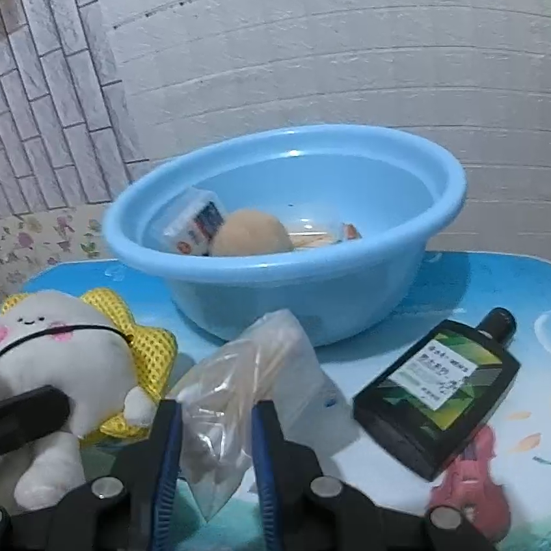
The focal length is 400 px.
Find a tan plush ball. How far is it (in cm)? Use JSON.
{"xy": [248, 230], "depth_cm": 20.3}
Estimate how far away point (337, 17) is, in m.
0.52
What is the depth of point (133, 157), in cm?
82.8
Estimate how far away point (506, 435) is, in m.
0.16
